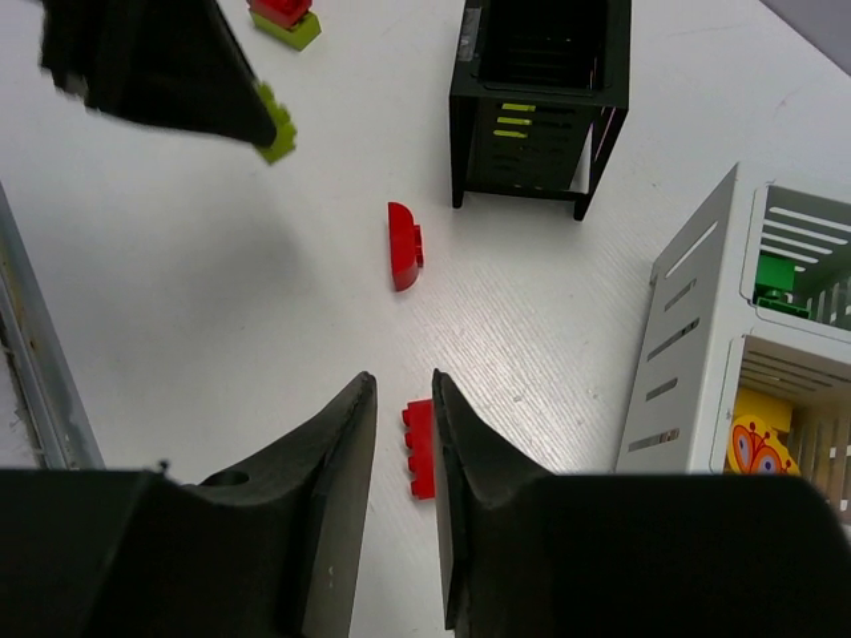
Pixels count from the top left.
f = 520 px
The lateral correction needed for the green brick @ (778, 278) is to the right.
